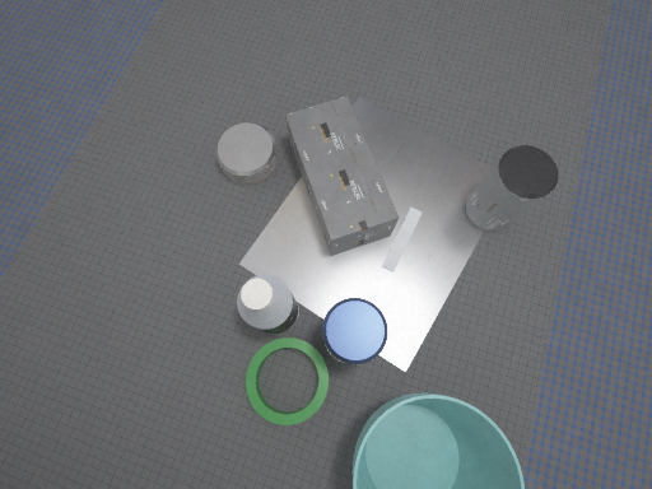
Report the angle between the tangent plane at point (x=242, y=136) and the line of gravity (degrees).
roughly 90°

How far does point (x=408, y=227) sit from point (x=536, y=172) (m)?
roughly 0.171 metres

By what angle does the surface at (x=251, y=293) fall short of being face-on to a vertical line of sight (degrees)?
roughly 0°

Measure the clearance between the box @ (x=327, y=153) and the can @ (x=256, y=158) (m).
roughly 0.021 metres

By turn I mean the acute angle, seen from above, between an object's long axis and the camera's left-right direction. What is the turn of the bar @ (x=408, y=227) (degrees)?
roughly 63°

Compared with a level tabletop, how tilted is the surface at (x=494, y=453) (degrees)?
roughly 85°

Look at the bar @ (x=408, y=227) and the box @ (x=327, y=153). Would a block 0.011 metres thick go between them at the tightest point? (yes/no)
no

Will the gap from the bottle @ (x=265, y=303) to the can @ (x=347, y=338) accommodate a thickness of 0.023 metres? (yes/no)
yes

